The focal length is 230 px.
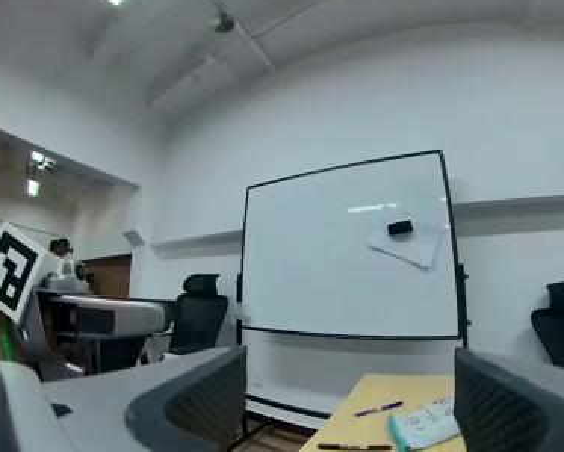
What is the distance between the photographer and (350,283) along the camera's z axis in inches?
39.65

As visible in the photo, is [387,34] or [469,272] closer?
[469,272]

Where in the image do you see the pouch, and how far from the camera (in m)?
[431,424], 0.292 m

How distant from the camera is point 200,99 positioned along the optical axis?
2522 millimetres

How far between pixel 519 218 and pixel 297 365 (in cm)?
163.8

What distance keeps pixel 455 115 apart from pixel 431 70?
0.440 m

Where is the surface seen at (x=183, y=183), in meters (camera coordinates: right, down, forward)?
(-0.992, -0.421, 2.313)

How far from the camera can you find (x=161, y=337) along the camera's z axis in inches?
60.37

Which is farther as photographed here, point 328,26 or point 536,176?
point 328,26

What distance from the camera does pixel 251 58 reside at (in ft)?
6.338

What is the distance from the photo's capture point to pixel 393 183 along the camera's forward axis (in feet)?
3.253

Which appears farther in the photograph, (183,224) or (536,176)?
(183,224)

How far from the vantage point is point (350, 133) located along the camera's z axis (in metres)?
1.375

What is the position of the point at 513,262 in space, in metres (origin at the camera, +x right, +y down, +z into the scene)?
(1.192, 0.183, 0.789)

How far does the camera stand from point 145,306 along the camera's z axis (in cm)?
18.1

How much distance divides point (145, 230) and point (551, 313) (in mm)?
3361

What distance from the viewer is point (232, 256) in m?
1.862

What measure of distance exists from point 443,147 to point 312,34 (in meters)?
1.488
